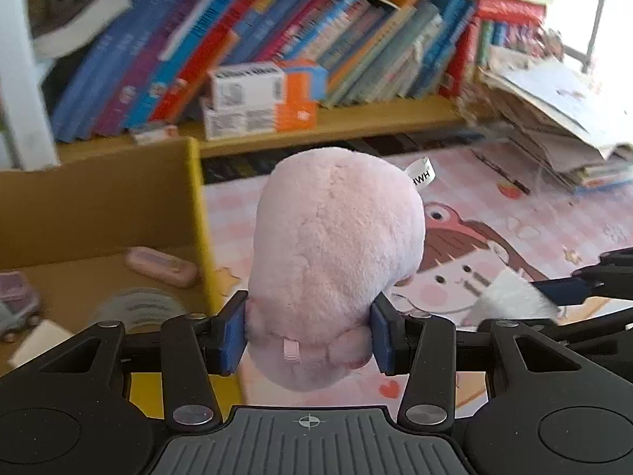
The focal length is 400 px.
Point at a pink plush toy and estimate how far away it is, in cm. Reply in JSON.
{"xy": [336, 250], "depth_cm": 12.9}
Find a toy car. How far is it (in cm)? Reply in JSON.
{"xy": [8, 305], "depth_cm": 25.8}
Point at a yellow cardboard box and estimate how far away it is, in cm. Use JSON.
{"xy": [197, 207], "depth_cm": 25.3}
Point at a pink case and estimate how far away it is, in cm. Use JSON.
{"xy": [160, 267], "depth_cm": 34.1}
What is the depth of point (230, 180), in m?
0.522
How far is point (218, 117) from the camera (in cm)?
46.1
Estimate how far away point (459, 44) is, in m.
0.600
